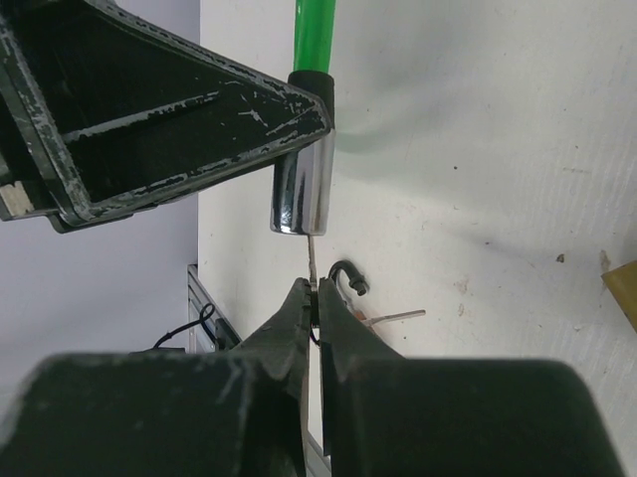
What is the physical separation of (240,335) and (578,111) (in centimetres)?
46.0

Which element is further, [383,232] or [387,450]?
[383,232]

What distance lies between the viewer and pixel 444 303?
21.6cm

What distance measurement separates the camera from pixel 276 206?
0.141 metres

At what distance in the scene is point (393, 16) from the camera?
23.5 centimetres

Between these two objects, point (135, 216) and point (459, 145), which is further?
point (135, 216)

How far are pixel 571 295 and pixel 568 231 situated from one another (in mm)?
27

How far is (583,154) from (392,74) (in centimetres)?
12.7

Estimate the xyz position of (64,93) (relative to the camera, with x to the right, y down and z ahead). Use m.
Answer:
(-0.077, -0.044, 0.115)

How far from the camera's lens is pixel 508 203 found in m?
0.179

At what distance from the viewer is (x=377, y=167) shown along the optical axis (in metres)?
0.257

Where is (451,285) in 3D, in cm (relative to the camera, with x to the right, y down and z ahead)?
(7.1, 2.4, 21.0)

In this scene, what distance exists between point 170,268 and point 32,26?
69.5 centimetres

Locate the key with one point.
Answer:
(313, 260)

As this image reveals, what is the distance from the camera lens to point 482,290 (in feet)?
0.637

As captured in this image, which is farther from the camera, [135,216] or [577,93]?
[135,216]

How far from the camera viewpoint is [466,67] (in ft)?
0.635

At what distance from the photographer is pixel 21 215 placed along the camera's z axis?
0.347 ft
